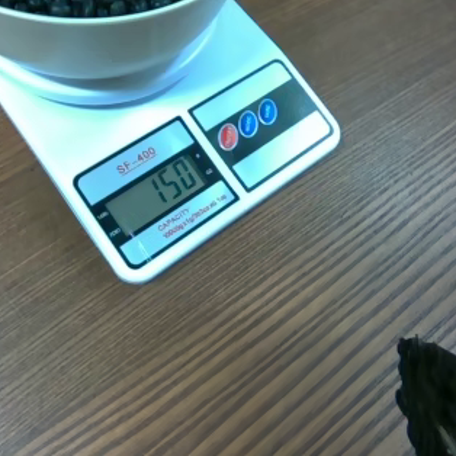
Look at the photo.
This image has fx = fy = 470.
<question>With respect to the scale seen at column 225, row 55, does the display appear down or up in the frame?
A. down B. up</question>
<answer>A. down</answer>
<question>Is the display less wide than 8.1 mm?
A. Yes B. No</question>
<answer>B. No</answer>
